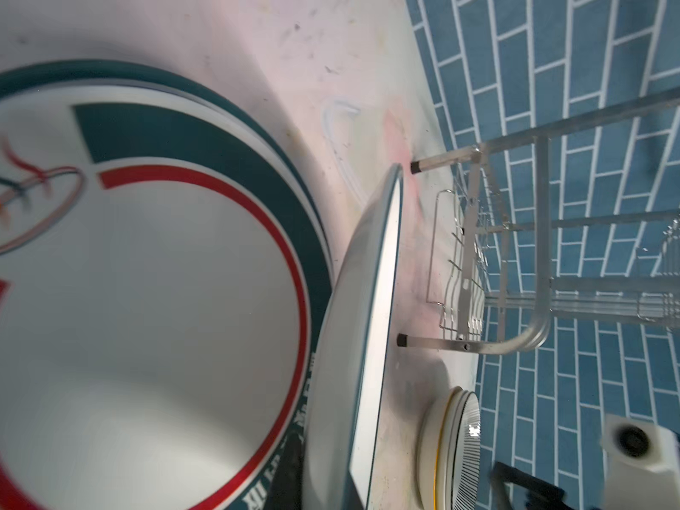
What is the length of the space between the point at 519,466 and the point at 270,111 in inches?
35.90

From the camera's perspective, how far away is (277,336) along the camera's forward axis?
6.34 inches

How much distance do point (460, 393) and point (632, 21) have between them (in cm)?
50.0

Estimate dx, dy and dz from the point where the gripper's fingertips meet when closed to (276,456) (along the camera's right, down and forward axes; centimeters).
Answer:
(-2.5, 4.6, 5.5)

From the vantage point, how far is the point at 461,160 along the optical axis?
0.393 m

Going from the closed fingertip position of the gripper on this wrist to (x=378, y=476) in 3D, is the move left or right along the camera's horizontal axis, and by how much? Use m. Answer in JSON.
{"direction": "right", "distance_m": 0.053}

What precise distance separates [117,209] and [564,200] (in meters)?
0.772

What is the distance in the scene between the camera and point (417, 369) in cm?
43.0

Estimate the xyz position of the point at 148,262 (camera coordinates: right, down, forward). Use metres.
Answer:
(-0.080, 0.003, 0.111)

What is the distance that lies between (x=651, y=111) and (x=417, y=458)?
1.485 ft

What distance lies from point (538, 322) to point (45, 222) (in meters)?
0.363

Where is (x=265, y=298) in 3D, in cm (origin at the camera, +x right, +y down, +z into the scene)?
(-4.3, 2.4, 15.7)

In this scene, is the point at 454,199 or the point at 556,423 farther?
the point at 556,423

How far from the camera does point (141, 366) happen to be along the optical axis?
0.107m

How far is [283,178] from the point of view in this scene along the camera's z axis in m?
0.152

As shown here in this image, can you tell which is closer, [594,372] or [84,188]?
[84,188]

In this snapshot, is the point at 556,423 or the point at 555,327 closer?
the point at 556,423

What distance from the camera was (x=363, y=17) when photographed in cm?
31.3

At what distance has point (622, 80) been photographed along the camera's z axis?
0.460 meters

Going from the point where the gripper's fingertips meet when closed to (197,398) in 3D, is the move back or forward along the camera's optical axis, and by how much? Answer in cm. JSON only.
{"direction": "forward", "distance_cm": 3.4}

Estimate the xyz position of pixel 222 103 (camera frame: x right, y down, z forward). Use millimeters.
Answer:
(-54, -64, 130)

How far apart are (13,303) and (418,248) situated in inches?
16.71

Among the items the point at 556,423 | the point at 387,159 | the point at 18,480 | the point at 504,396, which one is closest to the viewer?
the point at 18,480

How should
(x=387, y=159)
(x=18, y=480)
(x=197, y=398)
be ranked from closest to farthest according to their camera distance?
(x=18, y=480) < (x=197, y=398) < (x=387, y=159)

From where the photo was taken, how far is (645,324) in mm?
742

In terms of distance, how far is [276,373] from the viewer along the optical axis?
157mm

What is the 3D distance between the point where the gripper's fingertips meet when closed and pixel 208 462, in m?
0.070
